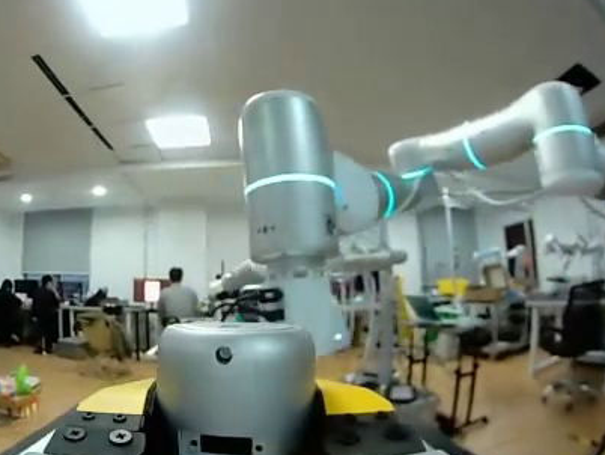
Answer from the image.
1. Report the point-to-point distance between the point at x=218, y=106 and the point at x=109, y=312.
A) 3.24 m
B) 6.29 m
A
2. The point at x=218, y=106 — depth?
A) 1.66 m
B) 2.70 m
B
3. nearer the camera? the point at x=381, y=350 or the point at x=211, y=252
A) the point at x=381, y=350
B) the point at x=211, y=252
A
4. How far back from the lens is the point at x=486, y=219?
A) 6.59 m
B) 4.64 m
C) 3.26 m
B
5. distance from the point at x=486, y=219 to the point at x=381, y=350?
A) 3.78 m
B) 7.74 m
A
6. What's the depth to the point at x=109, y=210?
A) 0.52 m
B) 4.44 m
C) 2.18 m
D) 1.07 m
B
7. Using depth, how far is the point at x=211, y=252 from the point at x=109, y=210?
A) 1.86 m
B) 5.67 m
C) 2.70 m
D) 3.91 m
A
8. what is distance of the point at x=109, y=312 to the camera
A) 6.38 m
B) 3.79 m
B
